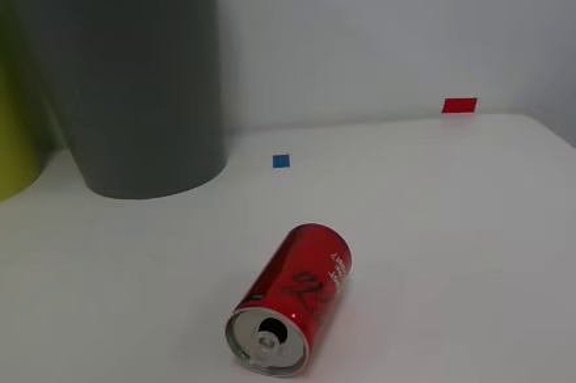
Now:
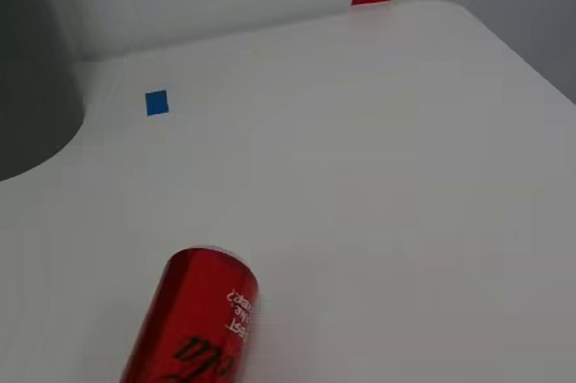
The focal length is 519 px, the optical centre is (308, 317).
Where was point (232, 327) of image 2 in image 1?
[332, 276]
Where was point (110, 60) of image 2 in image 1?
[249, 134]
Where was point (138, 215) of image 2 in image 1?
[260, 225]
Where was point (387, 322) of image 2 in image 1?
[452, 304]
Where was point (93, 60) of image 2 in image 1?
[236, 134]
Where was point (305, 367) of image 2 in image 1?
[382, 325]
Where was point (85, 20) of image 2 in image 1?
[237, 104]
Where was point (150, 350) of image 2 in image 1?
[272, 275]
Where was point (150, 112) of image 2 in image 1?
[275, 166]
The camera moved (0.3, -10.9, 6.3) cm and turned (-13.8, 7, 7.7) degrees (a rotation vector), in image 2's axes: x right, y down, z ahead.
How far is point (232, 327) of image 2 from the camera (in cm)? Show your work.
Match in image 1: (332, 276)
Lens distortion: small
Corrected for the turn = (332, 276) rotated by (13.8, -7, -7.7) degrees = (253, 146)
Shift in y = 146 − 327 = -181 px
Pixels from centre = 146 − 317 = -171 px
Depth = (focal length × move down − pixels from centre × move ahead) / shift = (519 × (-10.9) − (-171) × 6.3) / (-181) = (-5657.1 − (-1077.3)) / (-181) = -4579.8 / (-181) = 25.3 cm
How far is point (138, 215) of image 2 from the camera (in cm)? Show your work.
Match in image 1: (260, 225)
Lens distortion: small
Corrected for the turn = (260, 225) rotated by (13.8, -7, -7.7) degrees = (167, 97)
Shift in y = 97 − 215 = -118 px
Pixels from centre = 97 − 317 = -220 px
Depth = (focal length × move down − pixels from centre × move ahead) / shift = (519 × (-10.9) − (-220) × 6.3) / (-118) = (-5657.1 − (-1386)) / (-118) = -4271.1 / (-118) = 36.2 cm
